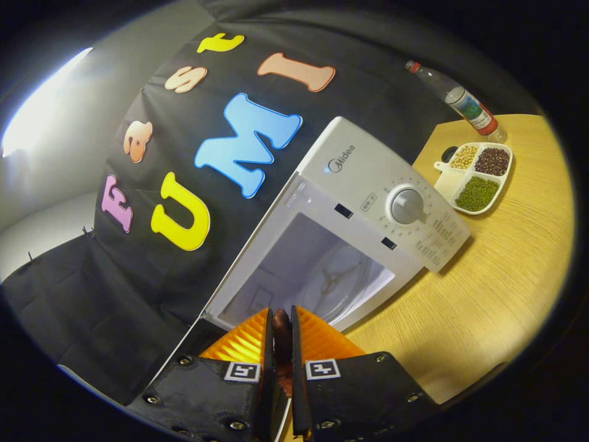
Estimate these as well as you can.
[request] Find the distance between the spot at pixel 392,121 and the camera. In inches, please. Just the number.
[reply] 20.4
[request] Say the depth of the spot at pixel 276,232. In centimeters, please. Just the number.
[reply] 20.6
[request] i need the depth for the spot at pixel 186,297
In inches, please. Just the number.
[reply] 31.2
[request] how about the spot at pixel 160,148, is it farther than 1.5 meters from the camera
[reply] Nope.
